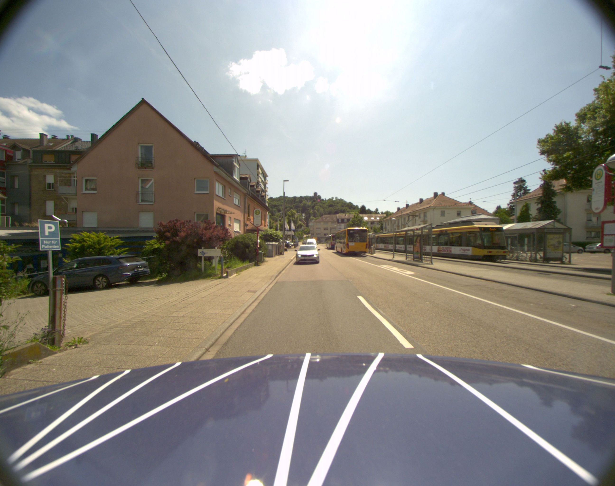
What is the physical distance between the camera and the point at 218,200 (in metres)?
18.2

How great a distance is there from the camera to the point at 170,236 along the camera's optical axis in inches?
401

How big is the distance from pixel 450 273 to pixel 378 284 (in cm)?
508

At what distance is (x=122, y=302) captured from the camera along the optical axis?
6631 mm

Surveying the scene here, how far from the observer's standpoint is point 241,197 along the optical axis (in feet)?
79.5

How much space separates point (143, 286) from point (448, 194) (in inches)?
2599

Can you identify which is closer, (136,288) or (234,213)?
(136,288)

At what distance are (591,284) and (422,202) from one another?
199 feet

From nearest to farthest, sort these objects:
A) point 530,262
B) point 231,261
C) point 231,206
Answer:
point 231,261, point 530,262, point 231,206

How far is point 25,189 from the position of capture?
2838 centimetres

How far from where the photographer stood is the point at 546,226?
53.4 feet

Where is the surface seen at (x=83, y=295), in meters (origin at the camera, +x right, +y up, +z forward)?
(-9.44, -2.09, 9.06)

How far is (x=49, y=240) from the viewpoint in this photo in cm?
297

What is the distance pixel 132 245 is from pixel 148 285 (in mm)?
10099

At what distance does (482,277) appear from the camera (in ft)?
29.4

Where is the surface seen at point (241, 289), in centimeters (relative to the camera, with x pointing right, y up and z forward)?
(-239, -156, 772)

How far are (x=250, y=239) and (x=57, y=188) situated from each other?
33.6m

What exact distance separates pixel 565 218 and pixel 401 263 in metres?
41.7

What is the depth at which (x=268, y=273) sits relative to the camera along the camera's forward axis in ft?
37.1

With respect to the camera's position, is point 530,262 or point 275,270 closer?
point 275,270

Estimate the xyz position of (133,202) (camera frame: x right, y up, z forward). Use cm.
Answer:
(-1410, 344, 1741)

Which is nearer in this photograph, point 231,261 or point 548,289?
point 548,289

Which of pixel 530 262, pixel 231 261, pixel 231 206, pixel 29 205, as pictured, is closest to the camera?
pixel 231 261
